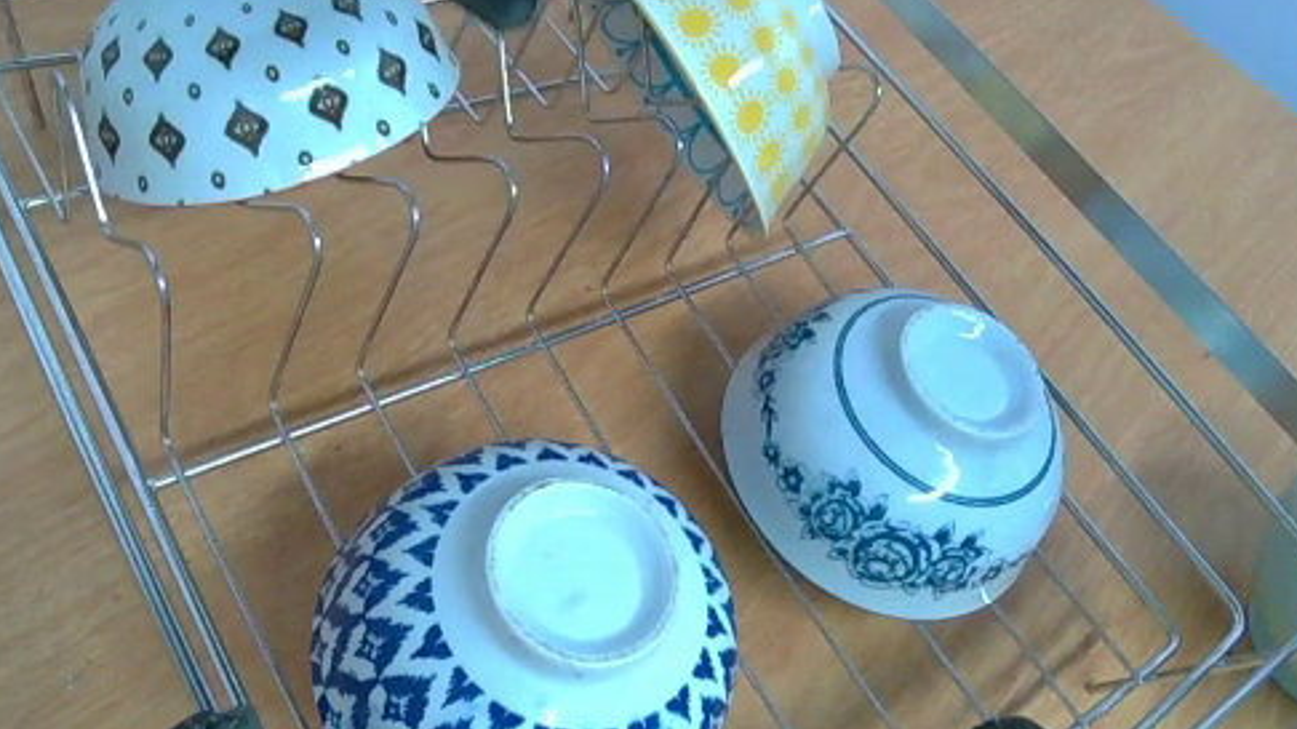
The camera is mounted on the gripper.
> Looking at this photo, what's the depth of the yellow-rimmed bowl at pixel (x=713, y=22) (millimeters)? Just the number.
312
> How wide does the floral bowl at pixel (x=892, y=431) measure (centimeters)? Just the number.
10.0
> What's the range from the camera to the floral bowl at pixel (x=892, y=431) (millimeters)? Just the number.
307
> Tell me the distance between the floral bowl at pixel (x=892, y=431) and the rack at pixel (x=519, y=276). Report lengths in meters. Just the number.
0.157
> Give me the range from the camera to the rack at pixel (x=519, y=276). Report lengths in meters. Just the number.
0.395
